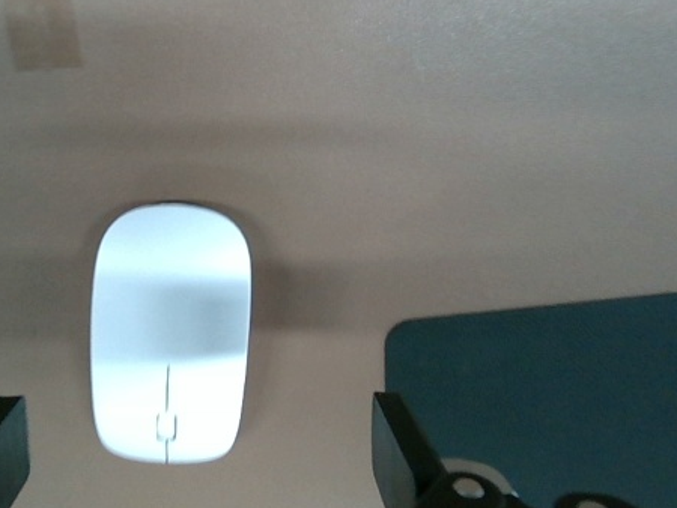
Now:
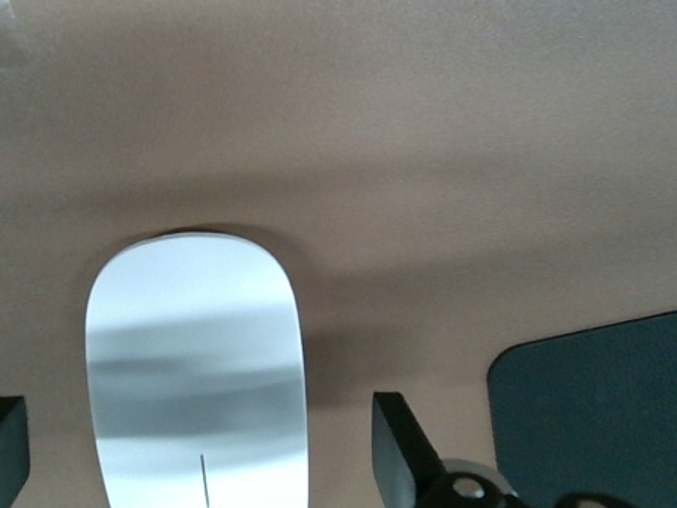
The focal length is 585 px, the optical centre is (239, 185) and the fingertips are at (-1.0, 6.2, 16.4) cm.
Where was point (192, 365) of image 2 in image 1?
[172, 302]
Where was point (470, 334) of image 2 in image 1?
[376, 307]
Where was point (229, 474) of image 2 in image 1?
[186, 384]
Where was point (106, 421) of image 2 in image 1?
[101, 341]
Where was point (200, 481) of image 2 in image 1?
[164, 385]
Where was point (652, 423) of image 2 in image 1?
[501, 391]
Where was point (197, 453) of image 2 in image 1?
[166, 363]
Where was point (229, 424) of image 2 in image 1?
[193, 347]
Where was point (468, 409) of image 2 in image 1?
[369, 363]
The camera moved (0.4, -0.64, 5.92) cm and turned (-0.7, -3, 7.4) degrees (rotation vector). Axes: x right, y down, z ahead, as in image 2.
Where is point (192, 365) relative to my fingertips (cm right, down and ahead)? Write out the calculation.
In image 1: (172, 302)
Lens distortion: small
Without the rotation = (172, 302) rotated by (0.7, 3, -7.4) degrees = (218, 300)
Parallax in y = 300 - 365 = -65 px
Pixels from centre = 300 - 185 = 115 px
Depth = (focal length * move down - pixels from centre * move ahead) / parallax = (585 * (-0.64) - 115 * 5.92) / (-65) = (-374.4 - 680.8) / (-65) = -1055.2 / (-65) = 16.2 cm
Right of the camera = (x - centre x) * depth / focal length = (192 - 239) * 16.2 / 585 = -1.3 cm
Down from the camera = (y - centre y) * depth / focal length = (365 - 185) * 16.2 / 585 = 5.0 cm
Offset = (right, down, depth) - fingertips = (-1.3, 5.0, 16.2) - (-1.0, 6.2, 16.4) = (-0.3, -1.2, -0.2) cm
Would the fingertips close on that exact spot? maybe
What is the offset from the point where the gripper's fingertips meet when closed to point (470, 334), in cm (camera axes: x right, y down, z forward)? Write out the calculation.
In image 1: (376, 307)
Lens distortion: small
Without the rotation = (376, 307) rotated by (0.7, 3, -7.4) degrees = (423, 280)
Parallax in y = 280 - 334 = -54 px
Pixels from centre = 280 - 185 = 95 px
Depth = (focal length * move down - pixels from centre * move ahead) / parallax = (585 * (-0.64) - 95 * 5.92) / (-54) = (-374.4 - 562.4) / (-54) = -936.8 / (-54) = 17.3 cm
Right of the camera = (x - centre x) * depth / focal length = (470 - 239) * 17.3 / 585 = 6.8 cm
Down from the camera = (y - centre y) * depth / focal length = (334 - 185) * 17.3 / 585 = 4.4 cm
Offset = (right, down, depth) - fingertips = (6.8, 4.4, 17.3) - (-1.0, 6.2, 16.4) = (7.8, -1.8, 0.9) cm
Would the fingertips close on that exact spot? no
